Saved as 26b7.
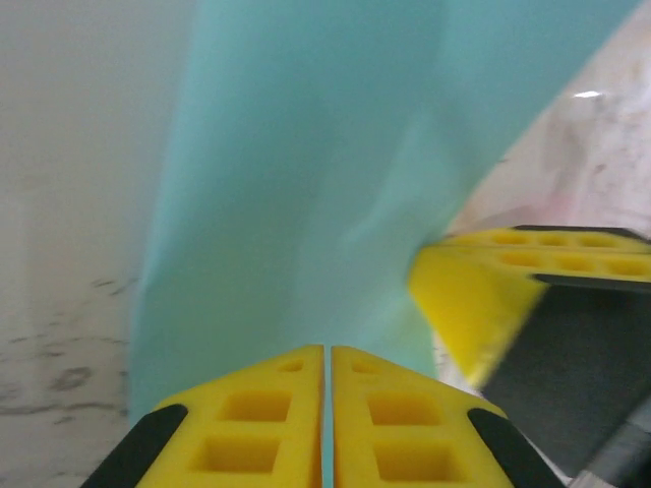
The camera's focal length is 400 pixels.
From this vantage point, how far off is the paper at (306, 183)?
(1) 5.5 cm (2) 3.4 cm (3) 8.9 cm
(3) 8.9 cm
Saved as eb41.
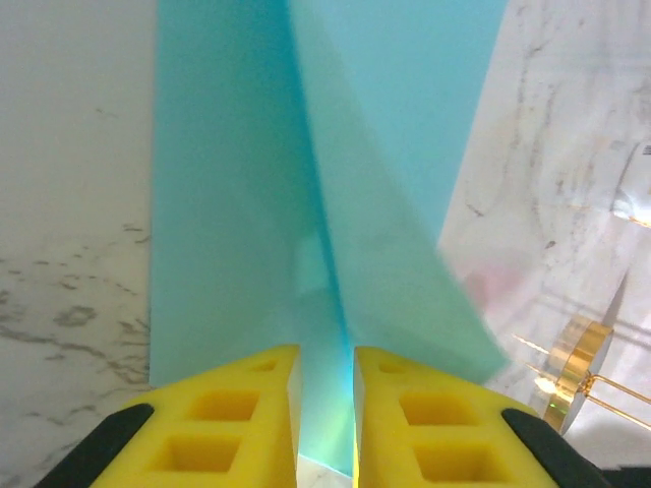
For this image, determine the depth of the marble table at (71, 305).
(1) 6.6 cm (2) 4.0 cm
(1) 6.6 cm
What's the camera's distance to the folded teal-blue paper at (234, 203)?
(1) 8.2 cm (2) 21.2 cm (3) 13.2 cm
(1) 8.2 cm
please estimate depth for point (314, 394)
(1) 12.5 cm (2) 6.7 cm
(1) 12.5 cm
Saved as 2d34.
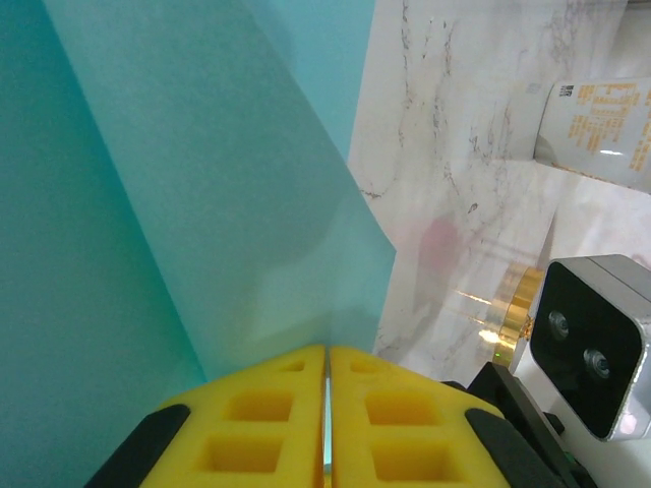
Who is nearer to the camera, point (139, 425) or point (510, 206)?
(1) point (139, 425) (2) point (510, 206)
(1) point (139, 425)
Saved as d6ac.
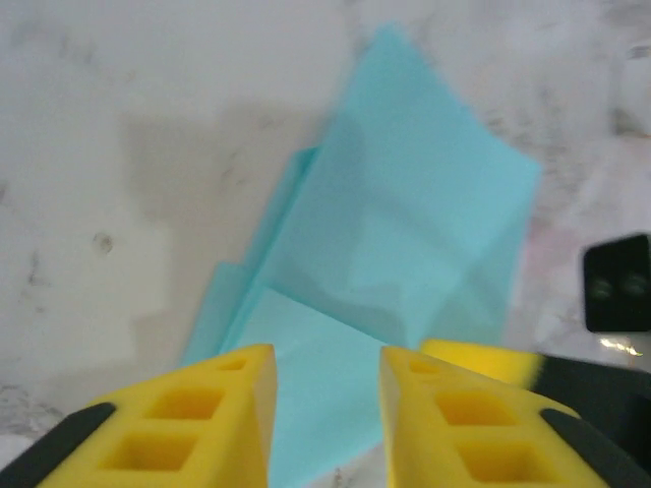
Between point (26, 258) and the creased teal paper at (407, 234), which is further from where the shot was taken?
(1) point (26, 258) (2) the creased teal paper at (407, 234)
(2) the creased teal paper at (407, 234)
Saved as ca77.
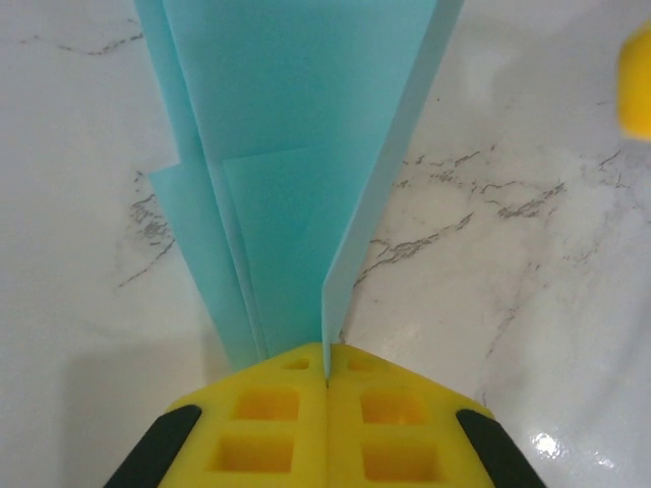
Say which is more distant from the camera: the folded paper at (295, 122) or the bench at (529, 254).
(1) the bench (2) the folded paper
(1) the bench
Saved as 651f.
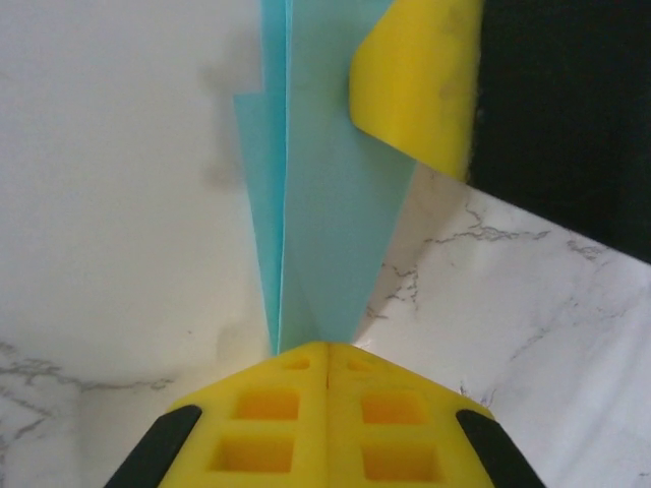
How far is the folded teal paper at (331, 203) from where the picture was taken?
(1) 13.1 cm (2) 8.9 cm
(2) 8.9 cm
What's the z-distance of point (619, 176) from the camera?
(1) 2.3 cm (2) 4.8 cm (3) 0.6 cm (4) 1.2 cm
(2) 4.8 cm
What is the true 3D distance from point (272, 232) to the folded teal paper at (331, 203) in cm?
1.5 cm
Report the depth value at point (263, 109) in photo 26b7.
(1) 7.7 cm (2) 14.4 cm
(1) 7.7 cm
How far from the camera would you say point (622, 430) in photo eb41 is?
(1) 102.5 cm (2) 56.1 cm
(2) 56.1 cm
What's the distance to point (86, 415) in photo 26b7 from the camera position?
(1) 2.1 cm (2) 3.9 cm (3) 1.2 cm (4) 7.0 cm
(4) 7.0 cm
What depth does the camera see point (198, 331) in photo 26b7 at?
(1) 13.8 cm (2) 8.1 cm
(2) 8.1 cm
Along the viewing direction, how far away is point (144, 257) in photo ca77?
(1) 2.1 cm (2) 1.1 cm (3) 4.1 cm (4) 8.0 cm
(4) 8.0 cm
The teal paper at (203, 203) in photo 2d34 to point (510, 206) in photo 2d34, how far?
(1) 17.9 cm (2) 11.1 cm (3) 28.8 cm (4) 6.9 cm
(3) 28.8 cm
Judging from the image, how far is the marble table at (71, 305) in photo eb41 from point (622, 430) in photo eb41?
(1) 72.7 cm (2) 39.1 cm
(1) 72.7 cm
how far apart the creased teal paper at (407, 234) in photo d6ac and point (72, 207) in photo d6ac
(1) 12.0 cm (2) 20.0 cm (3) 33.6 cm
(1) 12.0 cm
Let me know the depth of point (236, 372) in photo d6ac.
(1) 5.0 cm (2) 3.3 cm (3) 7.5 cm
(3) 7.5 cm
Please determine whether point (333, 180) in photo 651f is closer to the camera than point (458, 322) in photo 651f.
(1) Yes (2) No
(1) Yes
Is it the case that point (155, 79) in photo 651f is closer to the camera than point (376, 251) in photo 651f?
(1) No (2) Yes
(2) Yes
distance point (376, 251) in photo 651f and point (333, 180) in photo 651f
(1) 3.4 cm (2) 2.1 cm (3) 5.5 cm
(2) 2.1 cm
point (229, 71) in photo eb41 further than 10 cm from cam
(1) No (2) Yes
(1) No
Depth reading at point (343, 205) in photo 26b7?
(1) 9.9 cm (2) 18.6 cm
(1) 9.9 cm
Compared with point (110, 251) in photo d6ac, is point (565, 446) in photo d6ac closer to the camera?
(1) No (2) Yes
(2) Yes
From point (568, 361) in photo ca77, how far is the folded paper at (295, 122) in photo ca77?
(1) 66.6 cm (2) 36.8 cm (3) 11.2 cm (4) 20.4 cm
(3) 11.2 cm
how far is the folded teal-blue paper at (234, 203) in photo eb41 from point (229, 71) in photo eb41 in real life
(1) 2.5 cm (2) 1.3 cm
(1) 2.5 cm
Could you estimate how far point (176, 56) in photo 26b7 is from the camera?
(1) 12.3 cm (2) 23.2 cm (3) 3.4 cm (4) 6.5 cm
(4) 6.5 cm
